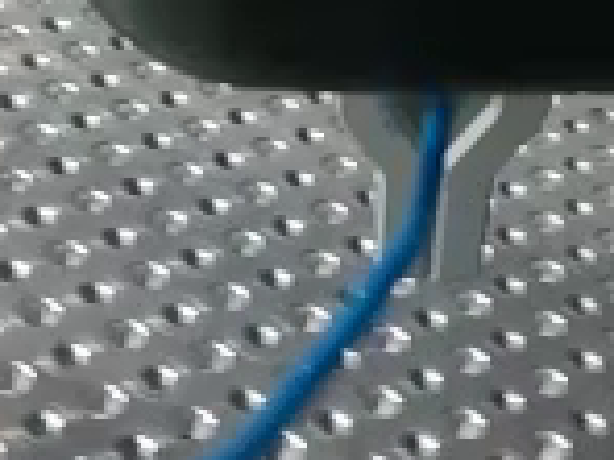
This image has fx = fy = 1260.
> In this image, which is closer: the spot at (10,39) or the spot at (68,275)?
The spot at (68,275) is closest.
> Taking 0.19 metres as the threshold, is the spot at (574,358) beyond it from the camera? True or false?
true
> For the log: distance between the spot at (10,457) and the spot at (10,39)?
Looks like 0.15 metres.
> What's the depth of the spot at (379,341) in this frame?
The depth is 0.31 metres.
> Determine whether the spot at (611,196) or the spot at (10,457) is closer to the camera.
Going with the spot at (10,457).
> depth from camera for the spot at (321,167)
Roughly 0.35 metres.
